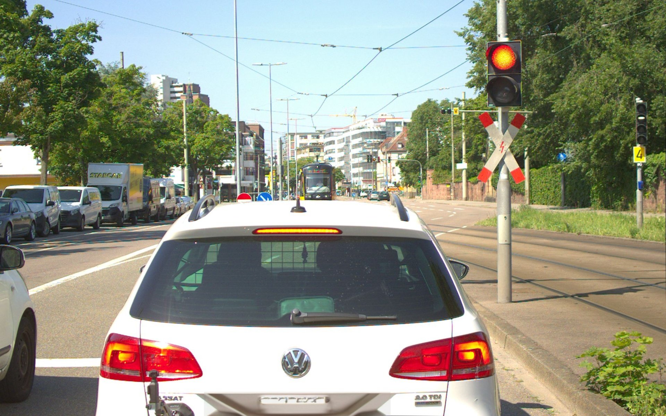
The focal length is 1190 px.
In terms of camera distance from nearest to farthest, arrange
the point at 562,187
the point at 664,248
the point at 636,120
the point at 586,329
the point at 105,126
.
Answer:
the point at 586,329 < the point at 664,248 < the point at 636,120 < the point at 105,126 < the point at 562,187

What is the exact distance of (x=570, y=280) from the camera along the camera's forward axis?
17.3m

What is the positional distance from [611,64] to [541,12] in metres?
4.06

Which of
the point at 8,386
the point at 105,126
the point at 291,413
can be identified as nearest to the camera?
the point at 291,413

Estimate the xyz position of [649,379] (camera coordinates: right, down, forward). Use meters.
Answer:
(2.07, 1.13, 7.70)

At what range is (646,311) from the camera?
12822 millimetres

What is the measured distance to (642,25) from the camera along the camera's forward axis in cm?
5332

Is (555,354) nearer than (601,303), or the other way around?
(555,354)

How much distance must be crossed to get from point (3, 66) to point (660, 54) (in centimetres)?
2703

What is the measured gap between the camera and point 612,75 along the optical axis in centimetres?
5217

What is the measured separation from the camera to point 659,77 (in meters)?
51.3

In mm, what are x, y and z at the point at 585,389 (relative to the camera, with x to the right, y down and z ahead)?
(1762, 1279, 8220)

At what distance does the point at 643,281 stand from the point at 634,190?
4038cm

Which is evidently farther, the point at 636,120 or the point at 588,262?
the point at 636,120

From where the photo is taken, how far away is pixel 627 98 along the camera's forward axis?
52.6 metres

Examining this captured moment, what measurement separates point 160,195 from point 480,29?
1989 centimetres

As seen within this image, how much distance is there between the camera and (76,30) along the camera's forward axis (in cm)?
5648

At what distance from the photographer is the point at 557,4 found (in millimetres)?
55287

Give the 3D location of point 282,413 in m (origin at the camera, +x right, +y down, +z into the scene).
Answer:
(-0.18, 0.78, 4.46)

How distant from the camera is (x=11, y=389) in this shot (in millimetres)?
8159

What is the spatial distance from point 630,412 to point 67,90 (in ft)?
163

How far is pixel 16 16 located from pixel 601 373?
27.5 metres

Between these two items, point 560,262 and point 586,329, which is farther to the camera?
point 560,262
